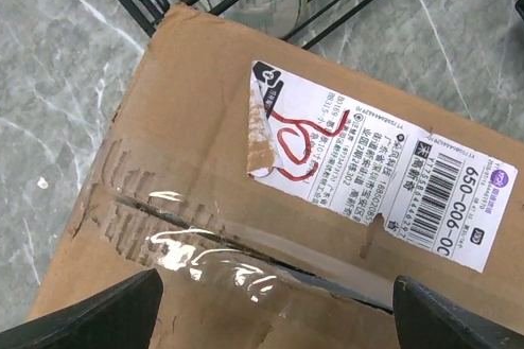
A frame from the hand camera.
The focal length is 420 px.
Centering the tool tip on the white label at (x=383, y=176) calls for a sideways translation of 4.5 cm to the right.
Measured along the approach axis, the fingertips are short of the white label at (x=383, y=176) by 5.3 cm.
